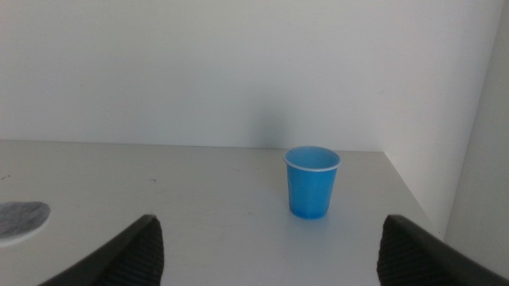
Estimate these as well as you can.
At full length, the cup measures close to ten centimetres.
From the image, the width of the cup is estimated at six centimetres.
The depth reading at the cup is forty-three centimetres.
